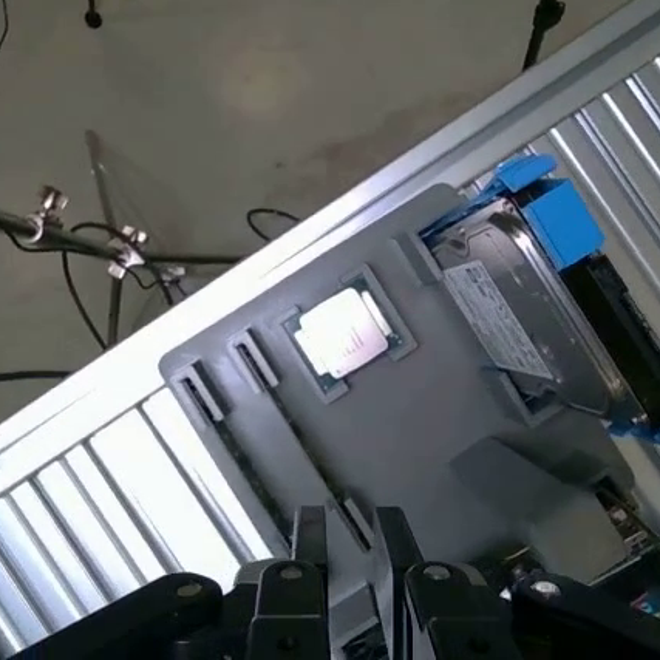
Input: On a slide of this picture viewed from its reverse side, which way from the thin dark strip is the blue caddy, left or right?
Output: left
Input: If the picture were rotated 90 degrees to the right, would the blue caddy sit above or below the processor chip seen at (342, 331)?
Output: below
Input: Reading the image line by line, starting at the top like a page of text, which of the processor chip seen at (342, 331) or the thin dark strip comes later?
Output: the thin dark strip
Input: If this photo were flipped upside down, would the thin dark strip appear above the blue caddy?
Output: yes
